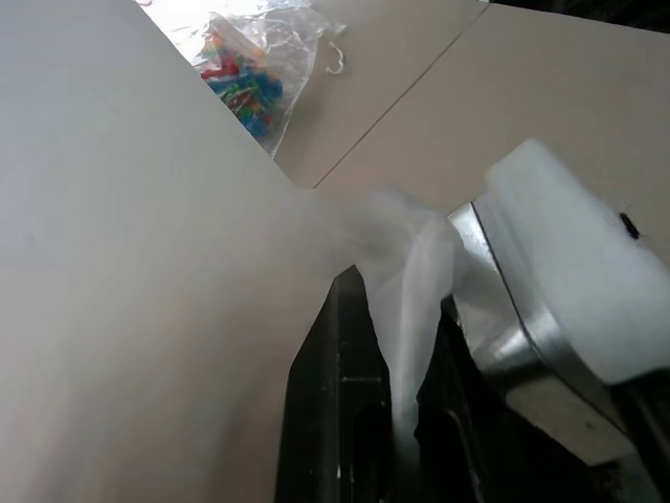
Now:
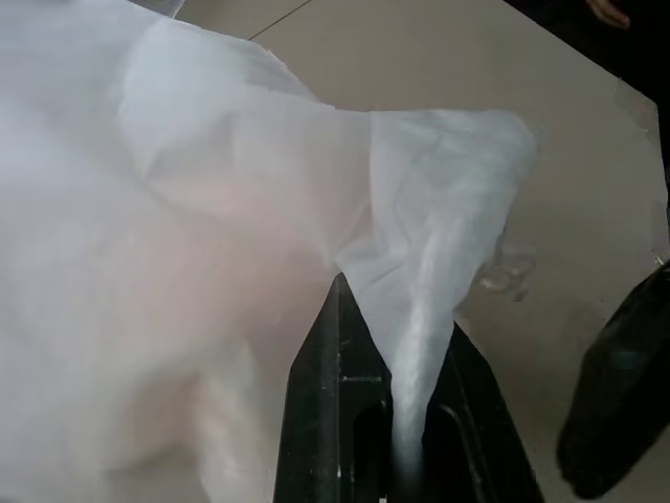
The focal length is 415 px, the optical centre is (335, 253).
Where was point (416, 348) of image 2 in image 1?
moved
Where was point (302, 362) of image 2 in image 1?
on the gripper
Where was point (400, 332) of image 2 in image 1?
moved
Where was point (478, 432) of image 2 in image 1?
on the gripper
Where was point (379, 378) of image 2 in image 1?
on the gripper
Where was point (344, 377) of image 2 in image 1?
on the gripper
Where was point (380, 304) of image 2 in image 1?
moved
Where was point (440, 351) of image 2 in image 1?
on the gripper
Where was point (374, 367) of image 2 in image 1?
on the gripper
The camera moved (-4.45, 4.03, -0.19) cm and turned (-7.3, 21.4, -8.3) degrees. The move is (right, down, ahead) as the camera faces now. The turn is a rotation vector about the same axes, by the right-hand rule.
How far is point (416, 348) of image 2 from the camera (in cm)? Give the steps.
In image 1: it moved, so can't triangulate
Depth ≈ 6.1 cm
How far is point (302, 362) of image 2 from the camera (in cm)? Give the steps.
In image 1: it moves with the camera, so can't triangulate
Depth ≈ 6.5 cm
